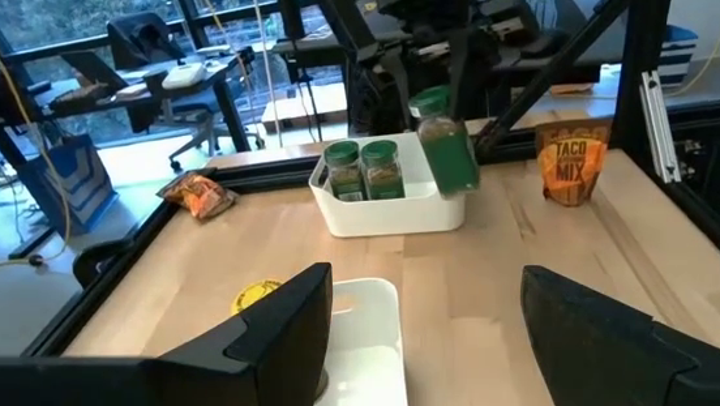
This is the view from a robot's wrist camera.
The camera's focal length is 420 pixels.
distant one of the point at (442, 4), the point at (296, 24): the point at (296, 24)
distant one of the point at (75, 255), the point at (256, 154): the point at (75, 255)
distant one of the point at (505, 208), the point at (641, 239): the point at (505, 208)
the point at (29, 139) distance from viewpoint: 93.4 inches
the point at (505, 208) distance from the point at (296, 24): 28.8 inches
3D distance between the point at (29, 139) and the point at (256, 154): 88.3 inches
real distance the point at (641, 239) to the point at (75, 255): 105.6 inches
